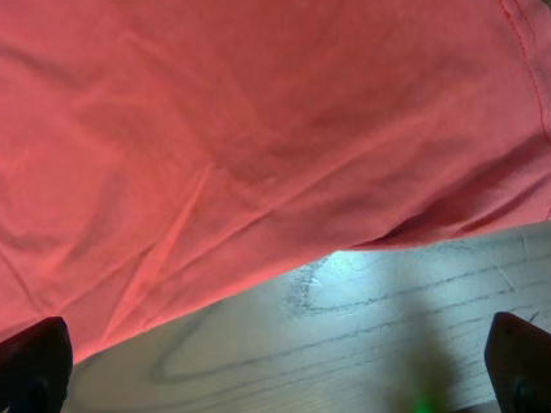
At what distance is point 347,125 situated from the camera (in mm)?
231

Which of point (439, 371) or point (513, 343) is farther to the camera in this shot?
point (439, 371)

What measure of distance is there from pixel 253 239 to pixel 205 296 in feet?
0.187

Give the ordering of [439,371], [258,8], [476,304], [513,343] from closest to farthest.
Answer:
1. [513,343]
2. [258,8]
3. [476,304]
4. [439,371]

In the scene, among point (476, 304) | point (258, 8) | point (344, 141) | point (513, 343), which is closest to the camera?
point (513, 343)

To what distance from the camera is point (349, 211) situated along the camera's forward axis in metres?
0.247

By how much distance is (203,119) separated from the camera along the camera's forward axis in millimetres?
240

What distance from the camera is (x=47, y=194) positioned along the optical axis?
27.6cm

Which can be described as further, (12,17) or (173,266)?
(173,266)

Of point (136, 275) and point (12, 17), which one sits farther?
point (136, 275)

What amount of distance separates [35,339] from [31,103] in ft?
0.699

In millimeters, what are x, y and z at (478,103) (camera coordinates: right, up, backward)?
(105, 53, -217)

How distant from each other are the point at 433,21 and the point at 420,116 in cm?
4.7

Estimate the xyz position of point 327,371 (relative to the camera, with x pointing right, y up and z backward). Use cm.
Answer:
(3.8, -12.2, -31.4)

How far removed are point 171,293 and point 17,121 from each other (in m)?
0.146

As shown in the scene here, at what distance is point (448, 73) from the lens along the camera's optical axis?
0.213 m

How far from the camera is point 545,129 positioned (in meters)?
0.218

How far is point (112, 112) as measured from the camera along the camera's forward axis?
0.806ft

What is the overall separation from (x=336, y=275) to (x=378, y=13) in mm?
157

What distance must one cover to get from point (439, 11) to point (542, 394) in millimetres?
181

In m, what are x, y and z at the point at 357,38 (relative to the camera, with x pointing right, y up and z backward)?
(0.042, 0.085, -0.211)

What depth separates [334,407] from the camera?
0.329 meters

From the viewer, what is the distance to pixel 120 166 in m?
0.260
